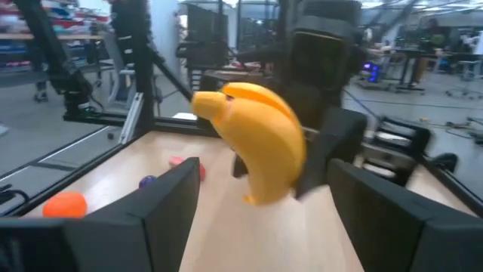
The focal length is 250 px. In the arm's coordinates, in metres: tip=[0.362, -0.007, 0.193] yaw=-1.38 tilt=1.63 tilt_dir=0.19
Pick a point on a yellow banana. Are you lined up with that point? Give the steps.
Yellow banana: pixel (253, 120)
Going straight down, the gripper lands: below the picture
Gap right in the picture ≈ -0.006 m
Gap up in the picture ≈ 0.018 m
Picture right, in the arm's axes = (cos(yaw), sin(yaw)) = (cos(-1.38), sin(-1.38)) = (0.190, -0.982)
Picture up, in the arm's axes = (-sin(yaw), cos(yaw)) = (0.982, 0.190)
Move = gap right × picture right + gap up × picture up = -0.006 × (0.190, -0.982) + 0.018 × (0.982, 0.190) = (0.017, 0.009) m
Target = tip + move = (0.362, -0.007) + (0.017, 0.009) = (0.379, 0.002) m
Distance to move = √(0.017² + 0.009²) = 0.019 m
Lined up (within 0.02 m)? 0.019 < 0.02, so yes
